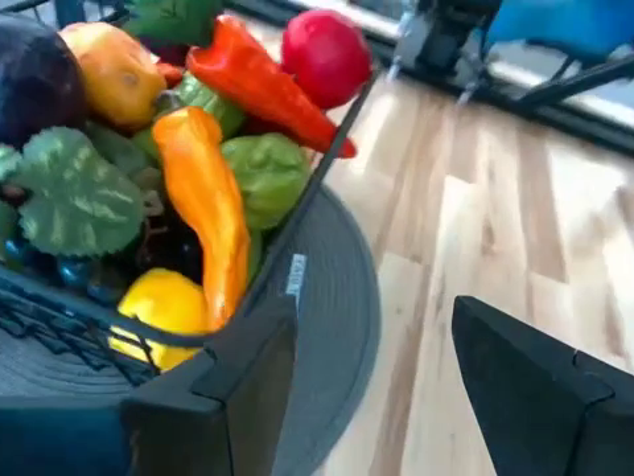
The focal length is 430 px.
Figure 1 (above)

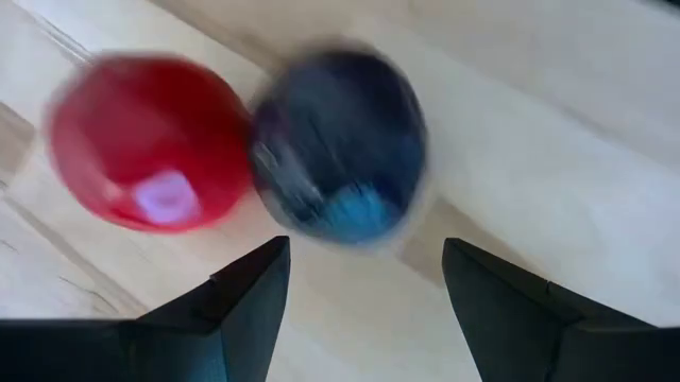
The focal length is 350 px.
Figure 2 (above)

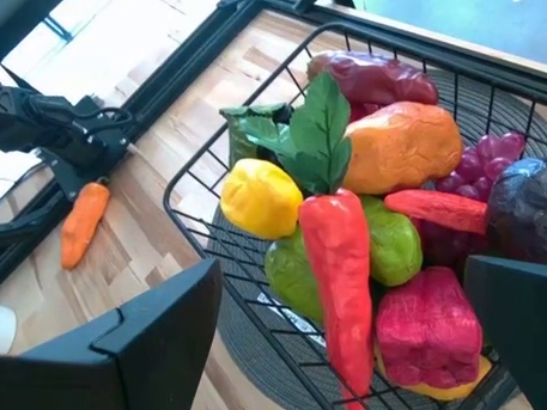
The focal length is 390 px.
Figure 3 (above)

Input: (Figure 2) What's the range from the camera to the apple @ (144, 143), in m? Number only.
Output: 0.101
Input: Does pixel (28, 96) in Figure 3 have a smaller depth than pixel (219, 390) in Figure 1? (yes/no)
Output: No.
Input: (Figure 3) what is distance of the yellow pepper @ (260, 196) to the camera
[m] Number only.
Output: 0.260
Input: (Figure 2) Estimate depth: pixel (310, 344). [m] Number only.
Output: 0.146
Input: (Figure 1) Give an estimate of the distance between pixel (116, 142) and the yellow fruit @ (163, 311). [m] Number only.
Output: 0.091
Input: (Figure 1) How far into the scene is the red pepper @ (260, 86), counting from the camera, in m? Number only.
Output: 0.249
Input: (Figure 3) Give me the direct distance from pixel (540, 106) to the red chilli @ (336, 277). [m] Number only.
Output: 0.284
